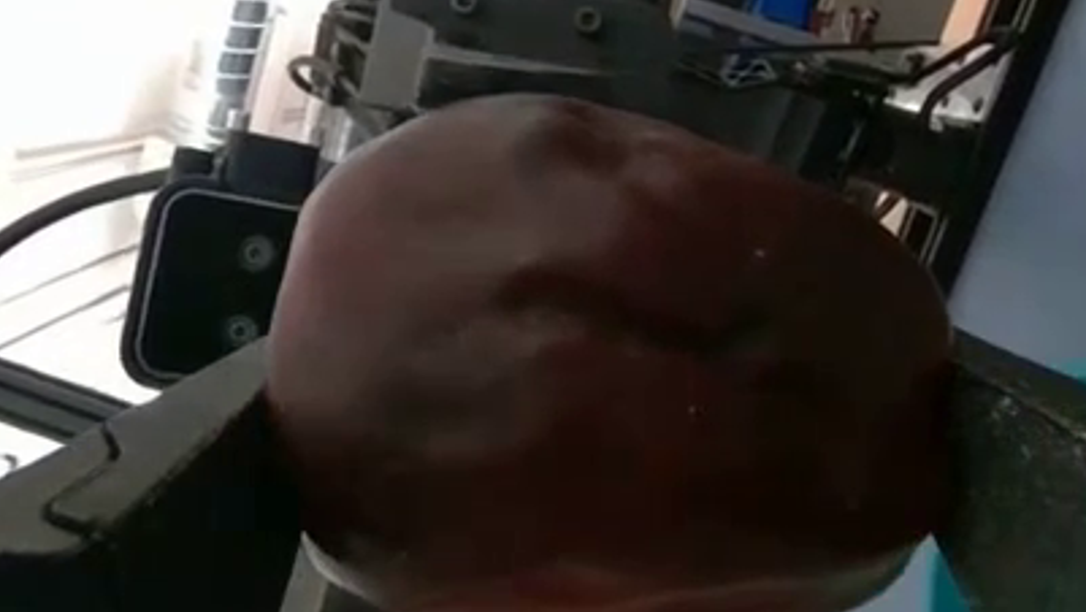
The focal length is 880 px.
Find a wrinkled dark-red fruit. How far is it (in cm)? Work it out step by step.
Pixel: (607, 383)
Endpoints: (275, 360), (944, 384)
Size in the image = √((944 - 275)² + (384 - 360)²) = 669 px
Real size ≈ 6.7 cm
Depth = focal length · real size / size in the image = 880 · 6.7 / 669 = 8.8 cm
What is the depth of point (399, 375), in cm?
8.1
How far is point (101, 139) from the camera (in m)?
3.47
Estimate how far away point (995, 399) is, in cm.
8.2
